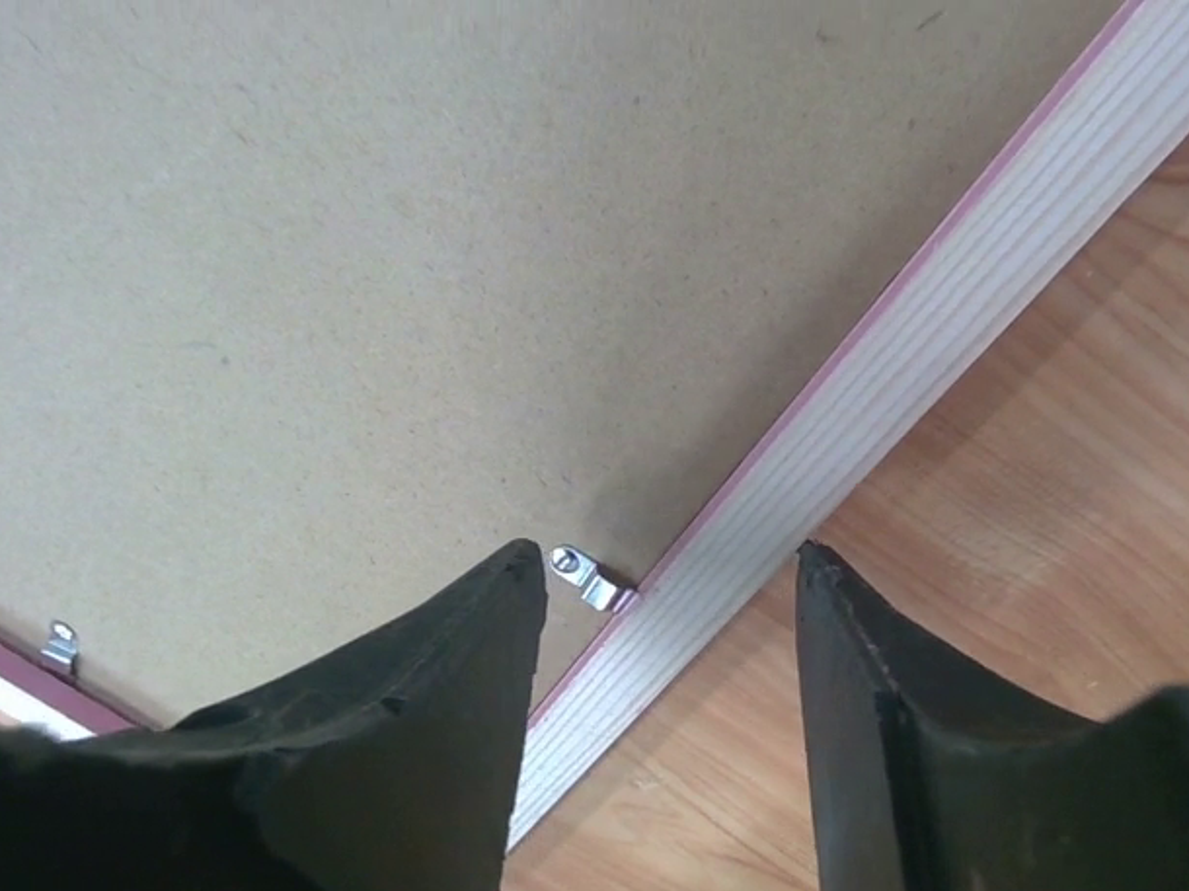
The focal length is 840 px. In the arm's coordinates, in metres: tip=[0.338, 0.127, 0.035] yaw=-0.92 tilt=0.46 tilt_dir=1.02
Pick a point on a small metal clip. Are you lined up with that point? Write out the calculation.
Small metal clip: pixel (59, 654)
Spot straight below the gripper: (679, 512)
Gap right in the picture ≈ -0.177 m
Gap up in the picture ≈ -0.063 m
Picture right, in the arm's axes = (cos(yaw), sin(yaw)) = (cos(-0.92), sin(-0.92)) = (0.606, -0.796)
Picture up, in the arm's axes = (-sin(yaw), cos(yaw)) = (0.796, 0.606)
Move = gap right * picture right + gap up * picture up = -0.177 * (0.606, -0.796) + (-0.063) * (0.796, 0.606) = (-0.157, 0.103) m
Goal = tip + move = (0.338, 0.127) + (-0.157, 0.103) = (0.181, 0.230) m
Distance to move = sqrt((-0.157)^2 + 0.103^2) = 0.188 m
Lined up (within 0.02 m)? 0.188 >= 0.02, so no
